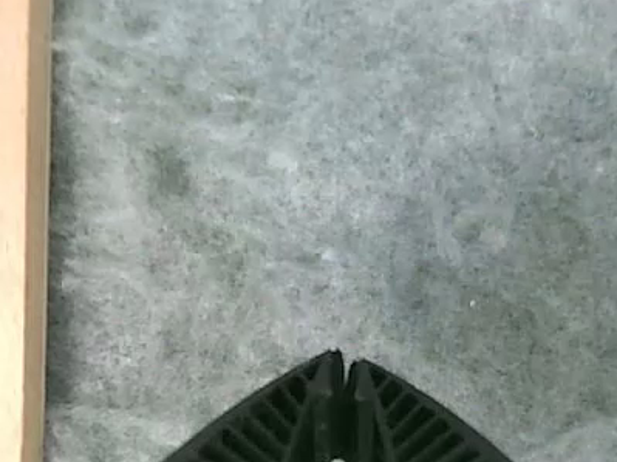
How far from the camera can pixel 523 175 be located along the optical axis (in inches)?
5.58

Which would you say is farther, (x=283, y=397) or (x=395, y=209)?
(x=395, y=209)

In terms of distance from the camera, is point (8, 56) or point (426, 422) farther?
point (8, 56)

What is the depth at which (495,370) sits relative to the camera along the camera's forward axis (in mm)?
146

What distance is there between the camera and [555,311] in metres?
0.143

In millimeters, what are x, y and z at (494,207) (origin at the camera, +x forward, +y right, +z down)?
(143, 38, -5)

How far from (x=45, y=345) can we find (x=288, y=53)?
0.078 m

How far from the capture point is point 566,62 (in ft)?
0.457

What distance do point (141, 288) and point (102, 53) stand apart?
0.048m

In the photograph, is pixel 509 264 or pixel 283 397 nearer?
pixel 283 397

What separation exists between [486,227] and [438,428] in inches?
2.01

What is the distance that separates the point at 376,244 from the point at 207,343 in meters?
0.041

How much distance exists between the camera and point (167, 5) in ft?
0.476

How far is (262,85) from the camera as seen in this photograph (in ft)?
0.474

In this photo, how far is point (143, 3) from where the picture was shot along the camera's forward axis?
146 millimetres

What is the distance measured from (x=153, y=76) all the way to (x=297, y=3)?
32mm

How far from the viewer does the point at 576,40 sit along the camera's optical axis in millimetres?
139

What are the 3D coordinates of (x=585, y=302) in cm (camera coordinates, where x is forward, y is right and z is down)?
(14.3, 5.8, 1.5)

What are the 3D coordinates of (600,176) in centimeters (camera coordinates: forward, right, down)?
(14.0, 6.0, -1.1)

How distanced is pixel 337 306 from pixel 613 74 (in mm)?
74

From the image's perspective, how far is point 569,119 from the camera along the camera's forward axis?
140mm
